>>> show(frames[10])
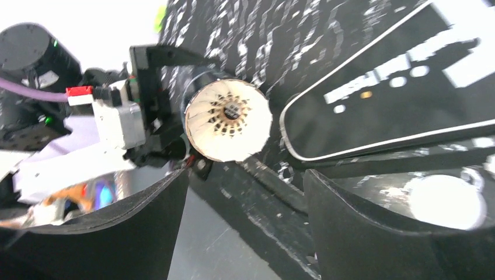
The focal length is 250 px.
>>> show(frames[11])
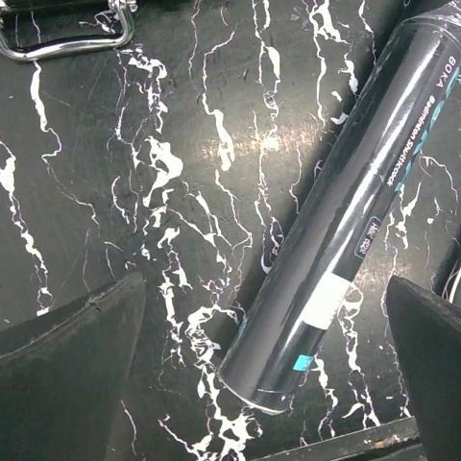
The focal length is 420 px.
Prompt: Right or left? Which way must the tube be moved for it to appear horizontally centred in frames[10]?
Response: right

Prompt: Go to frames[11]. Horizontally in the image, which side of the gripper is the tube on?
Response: right

